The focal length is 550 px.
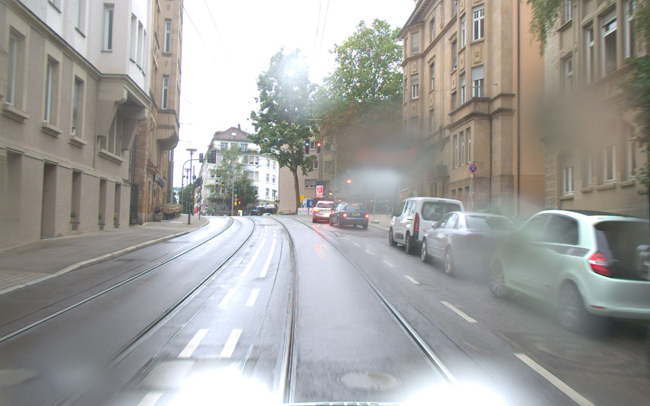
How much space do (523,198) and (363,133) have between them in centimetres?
4111

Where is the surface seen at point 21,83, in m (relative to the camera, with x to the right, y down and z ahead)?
(-8.61, -3.08, 15.24)

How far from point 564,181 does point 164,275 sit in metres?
17.7

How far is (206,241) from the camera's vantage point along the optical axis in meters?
19.4

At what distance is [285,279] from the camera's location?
1031 centimetres

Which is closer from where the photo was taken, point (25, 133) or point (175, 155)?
point (25, 133)

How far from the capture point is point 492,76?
98.9 ft

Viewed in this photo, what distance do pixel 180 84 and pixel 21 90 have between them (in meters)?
24.5

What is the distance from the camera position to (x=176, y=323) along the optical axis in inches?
262

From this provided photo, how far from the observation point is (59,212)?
57.7 feet

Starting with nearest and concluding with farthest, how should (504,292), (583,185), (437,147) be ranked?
(504,292)
(583,185)
(437,147)

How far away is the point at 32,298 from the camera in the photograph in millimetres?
8256

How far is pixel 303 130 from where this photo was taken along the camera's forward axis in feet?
256

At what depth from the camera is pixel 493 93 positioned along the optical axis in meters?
29.9

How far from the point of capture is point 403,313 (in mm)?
7466

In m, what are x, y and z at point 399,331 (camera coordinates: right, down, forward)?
(0.82, 1.50, 6.54)

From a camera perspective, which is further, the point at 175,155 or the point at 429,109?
the point at 175,155

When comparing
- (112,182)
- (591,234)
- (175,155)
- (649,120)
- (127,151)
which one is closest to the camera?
(591,234)

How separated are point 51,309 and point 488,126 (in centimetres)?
2626

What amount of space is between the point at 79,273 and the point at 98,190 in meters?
11.0

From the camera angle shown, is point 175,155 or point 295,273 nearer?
point 295,273

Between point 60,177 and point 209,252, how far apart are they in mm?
6081

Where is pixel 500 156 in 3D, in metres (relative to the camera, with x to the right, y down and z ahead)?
(9.00, -2.20, 28.89)
